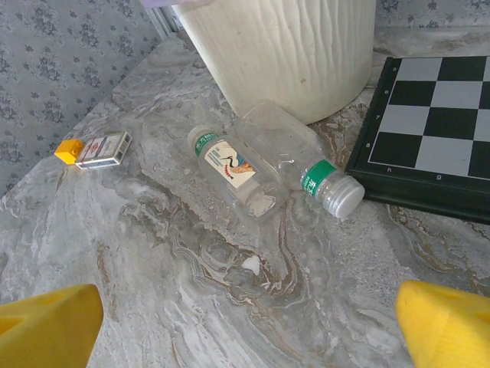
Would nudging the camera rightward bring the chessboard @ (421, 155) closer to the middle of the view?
Yes
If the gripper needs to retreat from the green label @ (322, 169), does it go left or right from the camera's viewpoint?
Left
